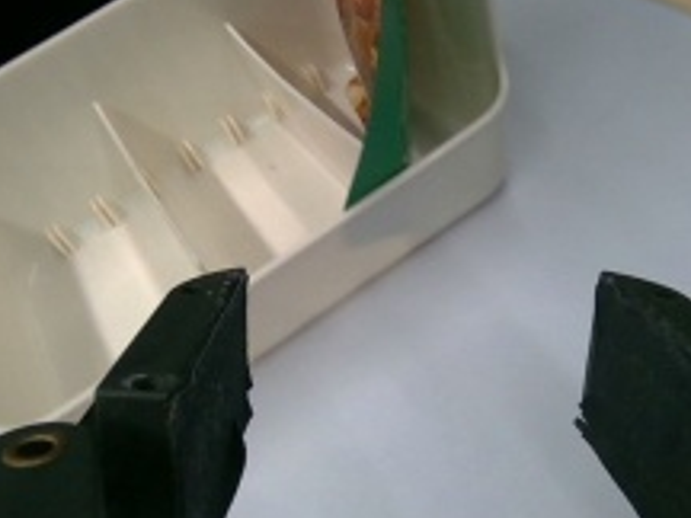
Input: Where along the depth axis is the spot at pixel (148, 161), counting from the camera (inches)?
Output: 13.2 in.
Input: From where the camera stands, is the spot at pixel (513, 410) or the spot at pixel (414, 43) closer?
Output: The spot at pixel (513, 410).
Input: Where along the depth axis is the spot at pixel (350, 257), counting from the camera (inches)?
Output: 10.2 in.
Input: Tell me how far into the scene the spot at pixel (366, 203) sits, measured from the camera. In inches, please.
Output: 9.5 in.
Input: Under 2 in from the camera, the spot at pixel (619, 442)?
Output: No.
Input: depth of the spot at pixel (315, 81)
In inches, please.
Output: 14.3 in.
